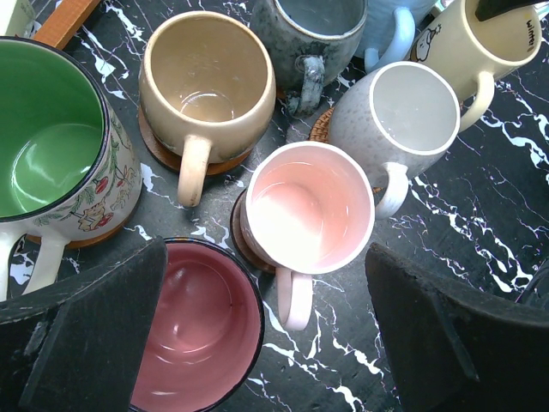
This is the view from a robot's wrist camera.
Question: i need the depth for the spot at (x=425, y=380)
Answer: I'd estimate 9.2 centimeters.

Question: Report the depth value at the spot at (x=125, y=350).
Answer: 11.0 centimeters or so.

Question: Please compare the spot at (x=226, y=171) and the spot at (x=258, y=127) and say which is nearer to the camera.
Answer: The spot at (x=258, y=127).

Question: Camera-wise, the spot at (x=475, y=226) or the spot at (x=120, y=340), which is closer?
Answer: Should be the spot at (x=120, y=340).

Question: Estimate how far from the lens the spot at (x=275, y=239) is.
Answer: Roughly 29.7 centimeters from the viewpoint.

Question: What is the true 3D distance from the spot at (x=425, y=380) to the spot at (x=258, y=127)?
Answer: That's roughly 19.0 centimeters.

